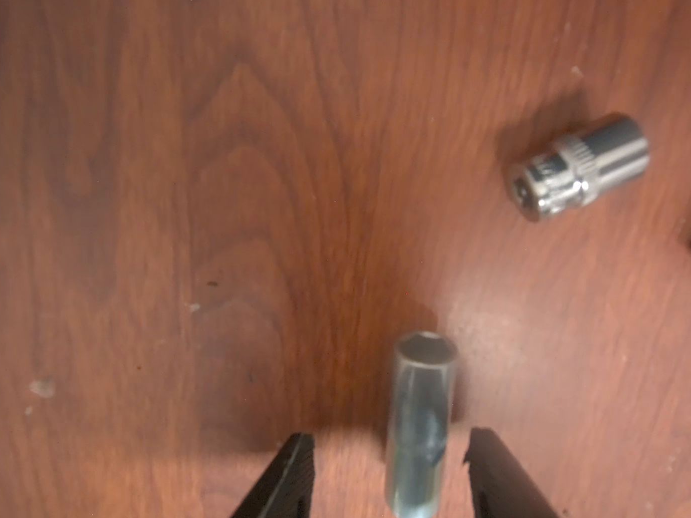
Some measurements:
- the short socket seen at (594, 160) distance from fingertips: 84 mm
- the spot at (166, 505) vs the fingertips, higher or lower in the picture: lower
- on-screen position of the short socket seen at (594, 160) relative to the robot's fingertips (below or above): above
